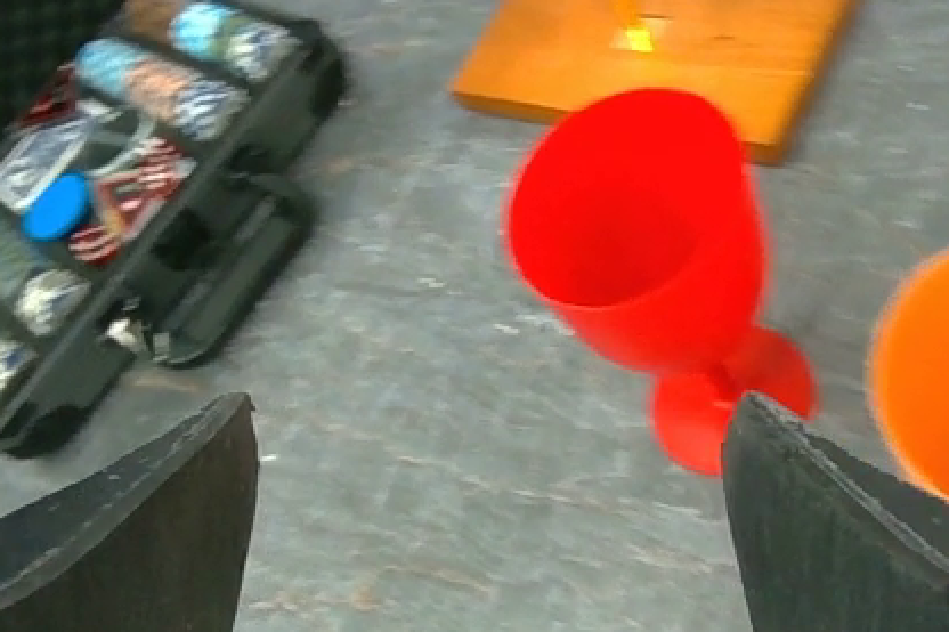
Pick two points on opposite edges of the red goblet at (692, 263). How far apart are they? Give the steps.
Real size ≈ 6.7 cm
Endpoints: (579, 334), (761, 221)
Size in pixels = sqrt((761 - 579)^2 + (334 - 221)^2) = 214 px
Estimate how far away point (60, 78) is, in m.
0.72
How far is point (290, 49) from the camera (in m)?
0.63
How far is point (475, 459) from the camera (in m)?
0.49
